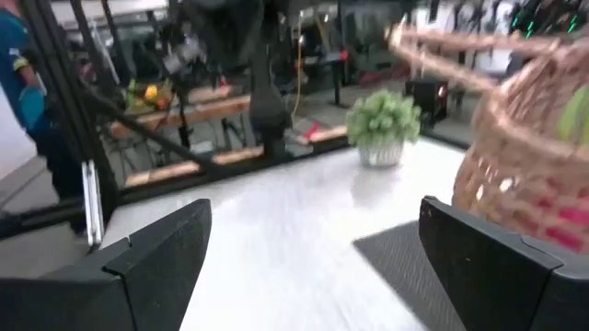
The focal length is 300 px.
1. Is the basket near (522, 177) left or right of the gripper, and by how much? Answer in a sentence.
The lateral move that lines the hand up with the basket near (522, 177) is 5.7 inches to the right.
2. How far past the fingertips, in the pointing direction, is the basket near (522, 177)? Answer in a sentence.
Depth-wise, along the approach, the basket near (522, 177) lies in front of the fingers by 3.6 inches.
